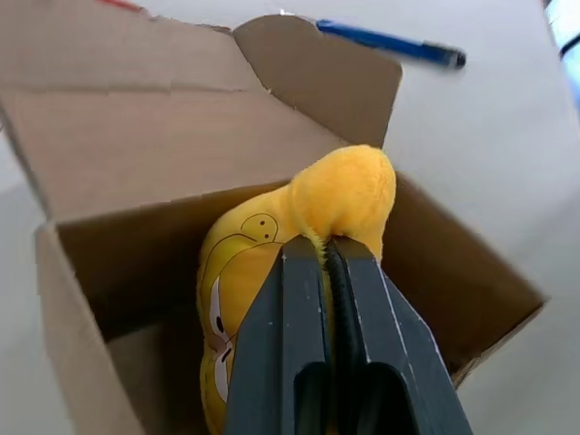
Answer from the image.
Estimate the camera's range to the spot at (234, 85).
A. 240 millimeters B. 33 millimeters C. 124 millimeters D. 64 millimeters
A. 240 millimeters
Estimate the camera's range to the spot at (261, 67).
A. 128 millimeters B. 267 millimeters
B. 267 millimeters
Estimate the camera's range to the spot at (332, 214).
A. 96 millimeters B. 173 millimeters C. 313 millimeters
A. 96 millimeters
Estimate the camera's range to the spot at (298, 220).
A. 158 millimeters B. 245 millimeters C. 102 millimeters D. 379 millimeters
C. 102 millimeters
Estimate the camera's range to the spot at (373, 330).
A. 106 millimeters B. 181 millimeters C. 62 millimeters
C. 62 millimeters
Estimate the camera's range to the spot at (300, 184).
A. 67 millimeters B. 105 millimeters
B. 105 millimeters
